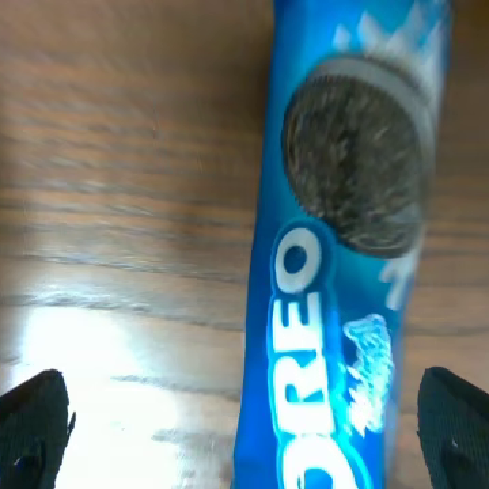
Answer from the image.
Query: Need to know: does aligning with the Oreo packet at (x=359, y=48) require a leftward move of the jaws? Reply YES or NO.
Result: NO
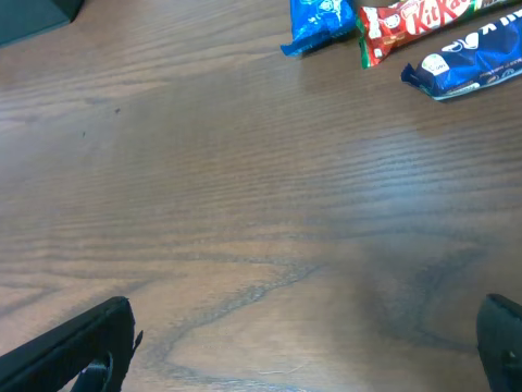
Query: Need to know: does aligning with the red snack bag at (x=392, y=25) require a leftward move of the jaws? Reply YES or NO.
Result: NO
